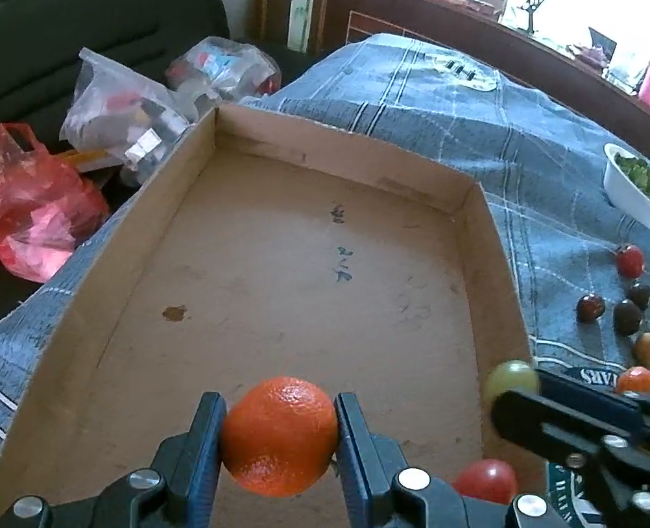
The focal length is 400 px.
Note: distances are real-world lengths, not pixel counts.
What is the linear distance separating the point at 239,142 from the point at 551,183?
0.309 metres

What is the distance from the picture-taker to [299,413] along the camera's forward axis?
0.098 metres

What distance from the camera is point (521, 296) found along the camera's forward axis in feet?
0.850

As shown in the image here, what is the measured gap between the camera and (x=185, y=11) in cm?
93.7

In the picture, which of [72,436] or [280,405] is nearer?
[280,405]

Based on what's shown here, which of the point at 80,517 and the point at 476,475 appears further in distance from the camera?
the point at 476,475

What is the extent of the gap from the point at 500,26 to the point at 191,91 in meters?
0.754

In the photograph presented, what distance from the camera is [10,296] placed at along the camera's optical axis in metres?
0.539

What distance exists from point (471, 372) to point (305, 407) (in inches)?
5.57

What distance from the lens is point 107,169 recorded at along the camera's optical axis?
720mm

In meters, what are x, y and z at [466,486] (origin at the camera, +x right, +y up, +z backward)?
(0.062, -0.091, -0.141)

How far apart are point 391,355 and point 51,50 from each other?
39.41 inches

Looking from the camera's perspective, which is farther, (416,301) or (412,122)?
(412,122)

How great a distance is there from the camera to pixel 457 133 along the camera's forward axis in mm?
384

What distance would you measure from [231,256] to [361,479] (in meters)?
0.160

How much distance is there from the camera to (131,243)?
0.179 meters

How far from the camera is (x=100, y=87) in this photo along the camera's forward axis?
68.8cm

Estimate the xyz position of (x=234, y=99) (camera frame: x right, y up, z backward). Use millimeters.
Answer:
(-197, 380, -847)

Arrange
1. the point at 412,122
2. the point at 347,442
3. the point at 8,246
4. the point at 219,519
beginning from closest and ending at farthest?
the point at 347,442
the point at 219,519
the point at 412,122
the point at 8,246

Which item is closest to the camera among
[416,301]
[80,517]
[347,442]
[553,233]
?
[80,517]

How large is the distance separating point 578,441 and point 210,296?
0.175 meters

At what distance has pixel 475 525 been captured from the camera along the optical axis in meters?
0.066

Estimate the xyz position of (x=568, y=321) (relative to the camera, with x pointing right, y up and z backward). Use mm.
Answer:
(182, -37, -255)
